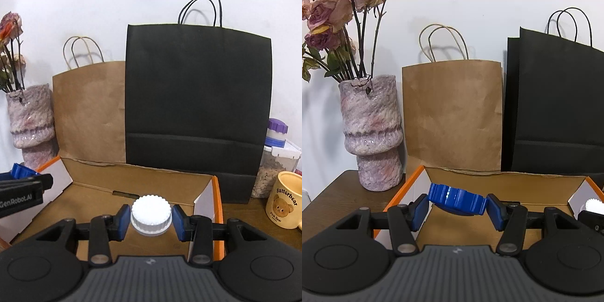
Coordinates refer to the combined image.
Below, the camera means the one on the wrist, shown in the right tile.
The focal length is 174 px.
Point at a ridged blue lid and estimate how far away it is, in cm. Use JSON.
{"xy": [456, 200], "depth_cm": 12.7}
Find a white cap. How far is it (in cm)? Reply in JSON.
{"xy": [597, 207], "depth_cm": 14.5}
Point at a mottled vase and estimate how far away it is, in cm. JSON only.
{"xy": [372, 133], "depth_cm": 29.6}
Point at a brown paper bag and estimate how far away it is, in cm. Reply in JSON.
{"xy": [453, 113], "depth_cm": 32.8}
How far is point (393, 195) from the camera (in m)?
0.349
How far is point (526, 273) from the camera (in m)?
0.045
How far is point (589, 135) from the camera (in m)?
0.271
